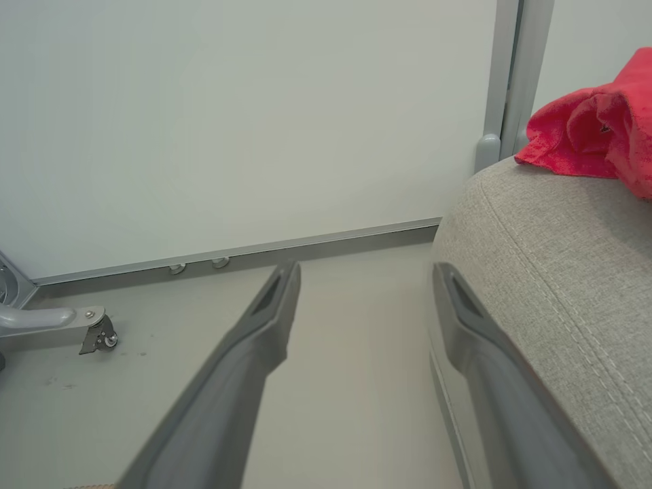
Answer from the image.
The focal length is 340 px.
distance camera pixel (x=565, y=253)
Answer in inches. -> about 7.7 inches
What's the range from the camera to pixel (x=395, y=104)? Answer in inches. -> about 20.0 inches
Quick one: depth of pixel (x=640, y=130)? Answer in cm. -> about 14.6 centimetres
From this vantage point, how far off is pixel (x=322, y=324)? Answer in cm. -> about 60.1 centimetres
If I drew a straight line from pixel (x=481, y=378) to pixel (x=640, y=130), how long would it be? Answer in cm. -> about 16.5 centimetres
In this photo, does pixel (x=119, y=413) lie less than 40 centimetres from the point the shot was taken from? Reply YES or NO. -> NO
